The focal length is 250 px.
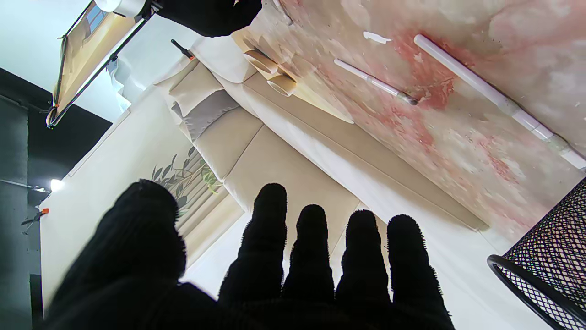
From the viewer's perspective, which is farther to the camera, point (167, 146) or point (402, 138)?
point (167, 146)

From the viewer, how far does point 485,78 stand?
0.19 meters

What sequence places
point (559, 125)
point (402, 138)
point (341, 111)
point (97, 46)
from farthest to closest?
point (97, 46), point (341, 111), point (402, 138), point (559, 125)

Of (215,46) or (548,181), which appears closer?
(548,181)

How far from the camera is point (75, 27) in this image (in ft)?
7.81

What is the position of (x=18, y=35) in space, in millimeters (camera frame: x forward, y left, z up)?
(2579, 2952, 1406)

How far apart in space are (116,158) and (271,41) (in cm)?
81.5

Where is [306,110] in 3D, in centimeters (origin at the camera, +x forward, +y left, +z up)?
(72.6, -3.1, 17.0)

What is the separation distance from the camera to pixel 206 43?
42.12 inches

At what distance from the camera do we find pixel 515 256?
16.0 cm

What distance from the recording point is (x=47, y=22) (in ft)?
8.41

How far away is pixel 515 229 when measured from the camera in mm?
371

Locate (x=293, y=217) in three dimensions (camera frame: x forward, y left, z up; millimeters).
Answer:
(607, 7, -116)

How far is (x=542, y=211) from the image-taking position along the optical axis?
0.904ft

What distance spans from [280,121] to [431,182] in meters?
0.42

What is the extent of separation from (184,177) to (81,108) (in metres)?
3.77

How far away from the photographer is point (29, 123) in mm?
3035

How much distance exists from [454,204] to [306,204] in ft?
1.01

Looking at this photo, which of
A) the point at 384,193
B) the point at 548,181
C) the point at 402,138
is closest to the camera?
the point at 548,181

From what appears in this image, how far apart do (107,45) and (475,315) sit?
7.595 ft

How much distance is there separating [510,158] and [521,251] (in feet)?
0.40

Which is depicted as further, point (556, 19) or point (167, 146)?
point (167, 146)

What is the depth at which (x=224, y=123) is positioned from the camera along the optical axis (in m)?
0.83
